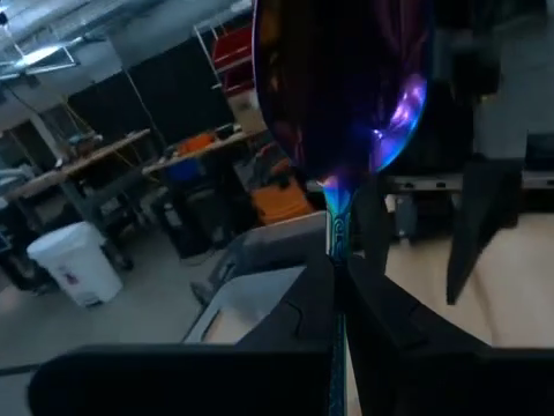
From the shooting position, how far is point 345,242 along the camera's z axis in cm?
10.2

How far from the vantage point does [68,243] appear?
2.830 meters

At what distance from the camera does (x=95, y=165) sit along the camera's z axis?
12.052ft

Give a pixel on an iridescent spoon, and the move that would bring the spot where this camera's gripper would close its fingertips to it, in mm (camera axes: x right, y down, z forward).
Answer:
(341, 104), offset (-3, -46, -14)

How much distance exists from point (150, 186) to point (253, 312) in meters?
3.618

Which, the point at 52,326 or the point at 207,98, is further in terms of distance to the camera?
the point at 207,98

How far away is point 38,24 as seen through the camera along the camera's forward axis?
461.6 centimetres

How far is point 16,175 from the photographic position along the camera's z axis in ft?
11.303

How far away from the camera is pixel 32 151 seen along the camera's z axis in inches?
187.04

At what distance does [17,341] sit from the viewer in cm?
298.1

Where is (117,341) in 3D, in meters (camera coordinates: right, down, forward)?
(-0.982, 0.825, 2.385)

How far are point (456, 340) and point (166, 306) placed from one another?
263.7cm

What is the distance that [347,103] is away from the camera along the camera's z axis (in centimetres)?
9.3

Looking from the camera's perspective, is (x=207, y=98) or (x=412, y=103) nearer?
(x=412, y=103)

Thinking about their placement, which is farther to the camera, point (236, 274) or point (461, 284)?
point (236, 274)

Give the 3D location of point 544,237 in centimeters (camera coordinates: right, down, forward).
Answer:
(34.3, 3.8, 44.8)

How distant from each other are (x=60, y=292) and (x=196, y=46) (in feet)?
9.520

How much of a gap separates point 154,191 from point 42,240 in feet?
3.846
